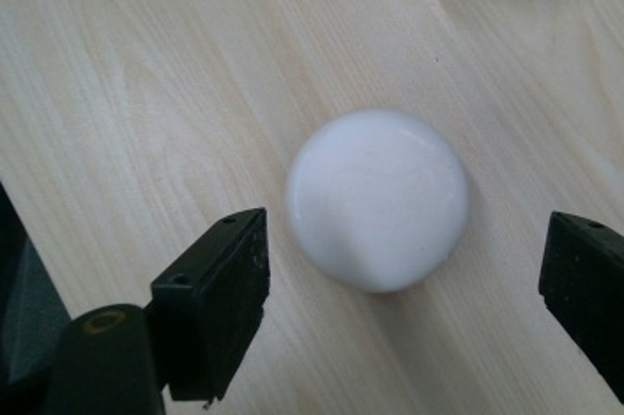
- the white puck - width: 6.2 cm
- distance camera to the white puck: 13.2 cm
